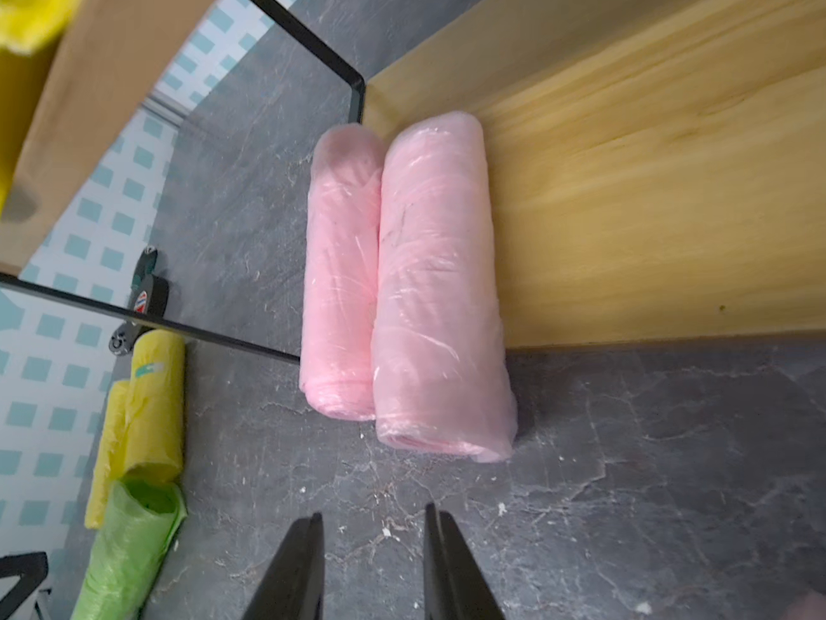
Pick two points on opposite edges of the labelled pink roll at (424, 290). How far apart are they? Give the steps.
Physical span ≈ 4.5 cm
Edges: (378, 294), (495, 285)
Span in pixels = √((495 - 378)² + (294 - 285)²) = 117 px
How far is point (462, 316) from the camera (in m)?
0.15
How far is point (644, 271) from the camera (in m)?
0.15
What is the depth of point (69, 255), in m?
0.66
